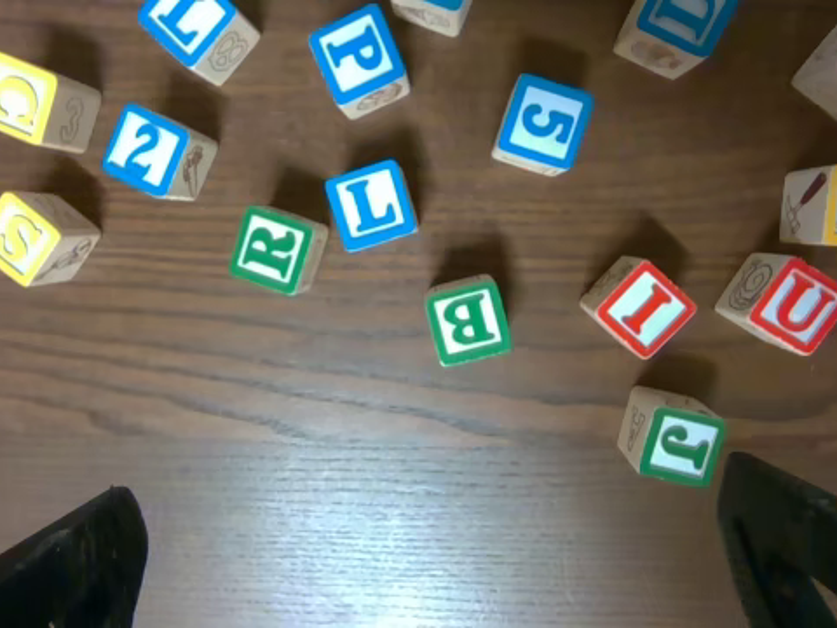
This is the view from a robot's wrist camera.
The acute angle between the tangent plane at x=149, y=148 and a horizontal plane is 1 deg.
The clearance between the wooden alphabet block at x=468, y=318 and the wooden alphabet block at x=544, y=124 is 1.8 inches.
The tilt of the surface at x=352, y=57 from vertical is 89 deg.
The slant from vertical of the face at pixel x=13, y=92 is 88 deg.
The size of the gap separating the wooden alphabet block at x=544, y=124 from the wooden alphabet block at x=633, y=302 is 1.7 inches.
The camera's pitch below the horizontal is 81 deg.
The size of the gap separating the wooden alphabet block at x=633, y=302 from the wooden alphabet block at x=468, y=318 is 1.2 inches.
